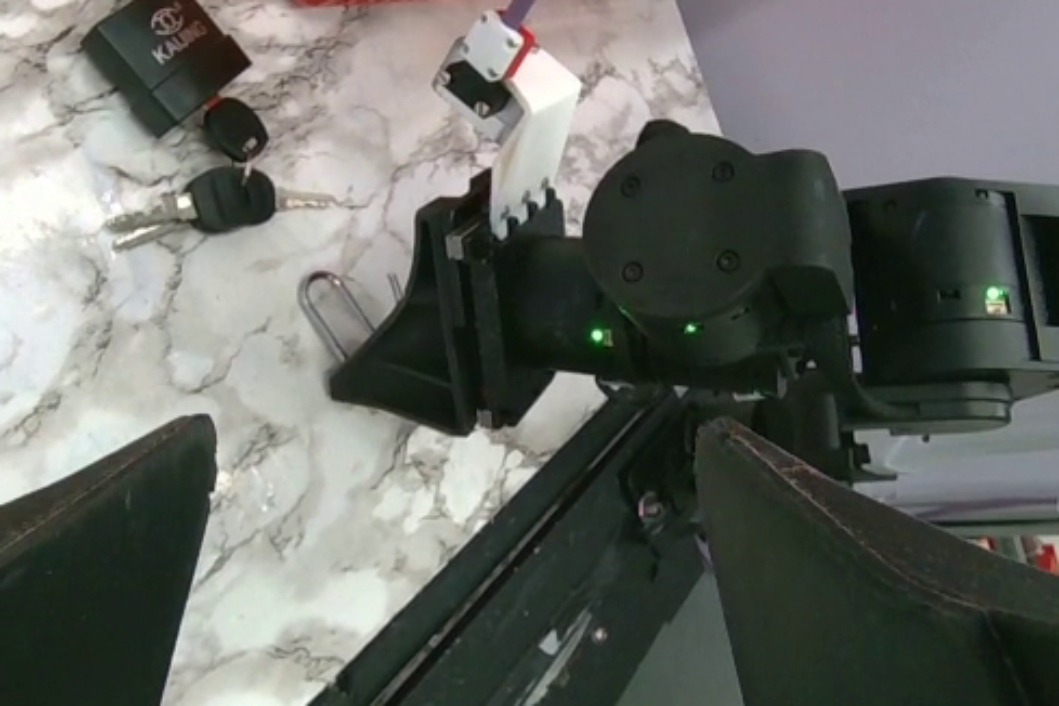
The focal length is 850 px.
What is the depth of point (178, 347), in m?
0.358
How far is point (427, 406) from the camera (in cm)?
38.0
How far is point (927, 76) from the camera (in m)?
0.721
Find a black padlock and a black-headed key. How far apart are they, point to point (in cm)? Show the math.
Black padlock: pixel (163, 50), depth: about 34.5 cm
Black-headed key: pixel (226, 198), depth: about 36.7 cm
Gap in the image plane: about 6.0 cm
Depth gap = 36.7 - 34.5 = 2.2 cm
Distance = sqrt(gap in the image plane^2 + depth gap^2) = sqrt(6.0^2 + 2.2^2) = 6.4 cm
